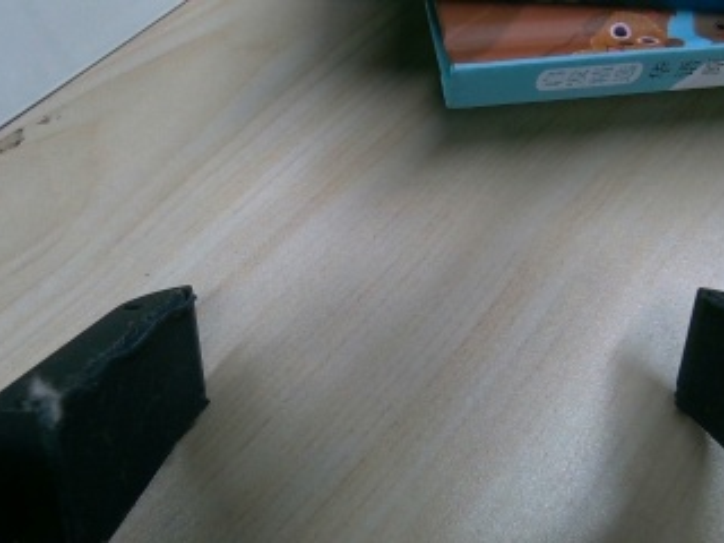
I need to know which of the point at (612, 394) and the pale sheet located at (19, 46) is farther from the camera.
pale sheet located at (19, 46)

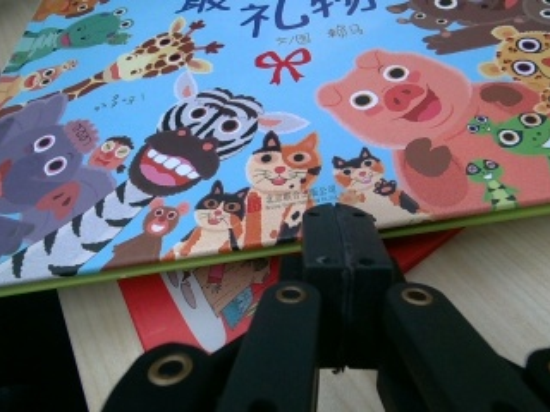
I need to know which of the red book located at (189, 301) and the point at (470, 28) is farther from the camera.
point at (470, 28)

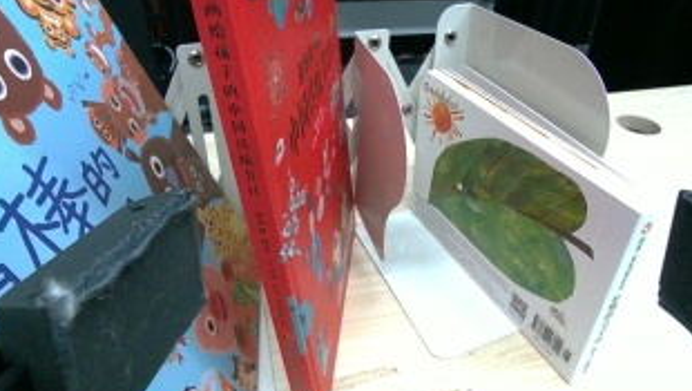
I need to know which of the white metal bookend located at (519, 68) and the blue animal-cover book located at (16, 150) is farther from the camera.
white metal bookend

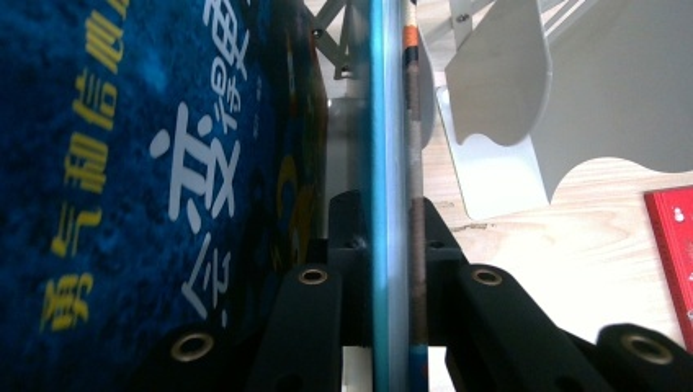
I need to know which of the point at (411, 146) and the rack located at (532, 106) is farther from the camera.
rack located at (532, 106)

